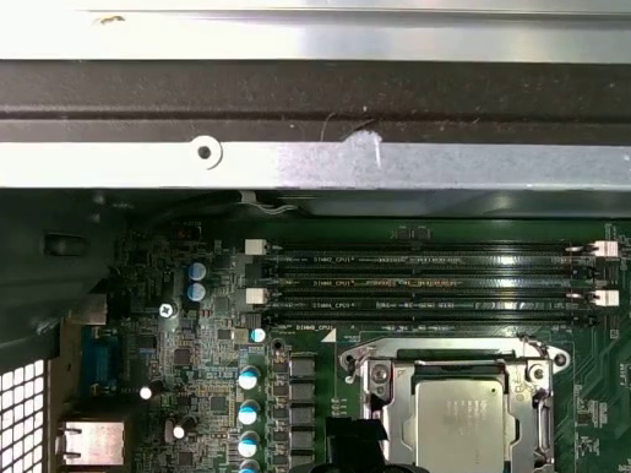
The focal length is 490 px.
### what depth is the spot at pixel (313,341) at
Around 21.6 cm.

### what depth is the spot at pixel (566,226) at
Around 21.7 cm.

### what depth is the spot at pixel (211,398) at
Around 21.4 cm.

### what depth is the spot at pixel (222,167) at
Around 7.0 cm.

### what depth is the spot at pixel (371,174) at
Around 7.0 cm.

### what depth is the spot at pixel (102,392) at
Around 21.0 cm.

